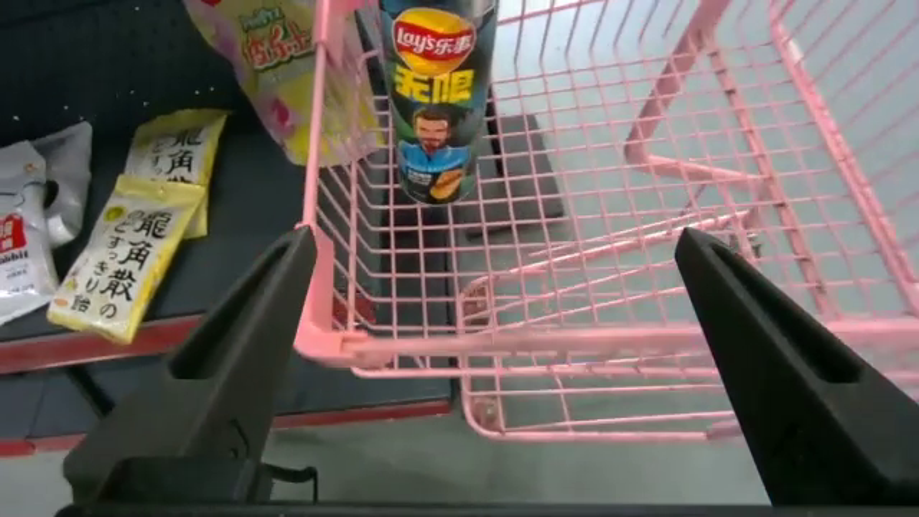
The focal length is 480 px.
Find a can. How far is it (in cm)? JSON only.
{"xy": [438, 30], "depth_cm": 24.6}
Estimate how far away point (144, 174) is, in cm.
58.7
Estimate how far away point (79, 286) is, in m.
0.526
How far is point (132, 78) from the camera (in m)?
0.584
